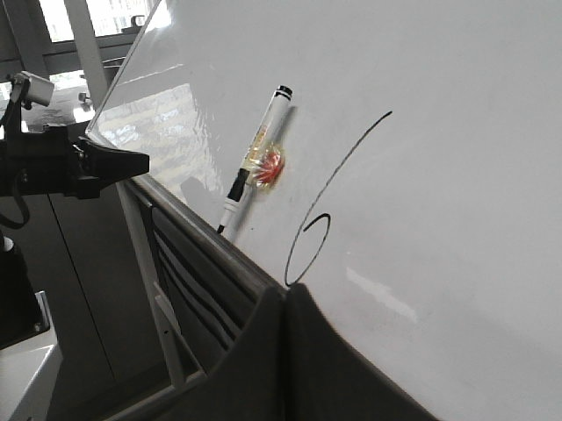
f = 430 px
Of the surface at (376, 287) and the surface at (319, 81), the one in front from the camera's view is the surface at (376, 287).
Along the camera's viewing axis, the surface at (147, 47) is 79.5 cm out.
Seen from the camera, the surface at (457, 74) lies at a depth of 28.5 cm.
The Euclidean distance from the surface at (147, 47) to the surface at (498, 117) measures 69.9 cm.
Between the surface at (277, 273) and the surface at (319, 81), the distance is 17.4 cm.
The direct distance between the surface at (457, 74) and the surface at (113, 260) works out to 103.2 cm.
